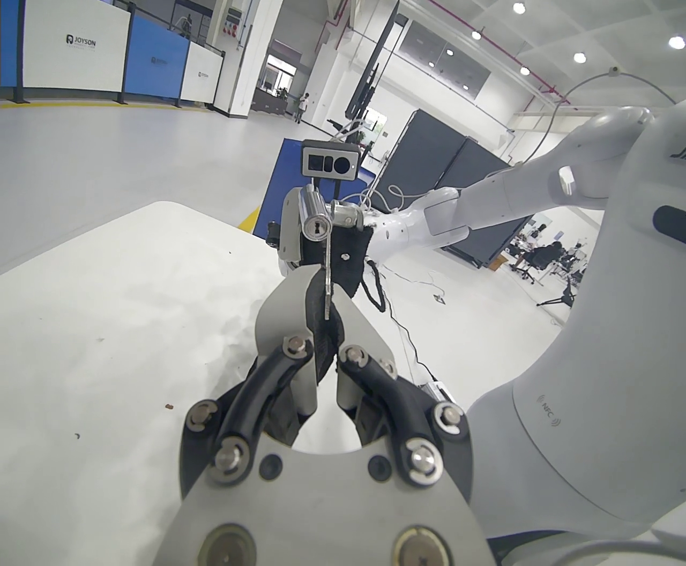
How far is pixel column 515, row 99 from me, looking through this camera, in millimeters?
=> It's roughly 5663 mm from the lens.
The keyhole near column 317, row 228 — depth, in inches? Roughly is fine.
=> The keyhole near column 317, row 228 sits about 7 in away.
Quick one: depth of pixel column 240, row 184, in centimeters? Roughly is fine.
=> About 280 cm.
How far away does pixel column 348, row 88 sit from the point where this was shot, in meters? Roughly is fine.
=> Depth: 6.10 m.
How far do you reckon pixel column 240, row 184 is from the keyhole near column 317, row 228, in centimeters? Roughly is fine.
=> I'd say 301 cm.
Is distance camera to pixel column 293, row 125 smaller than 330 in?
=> yes
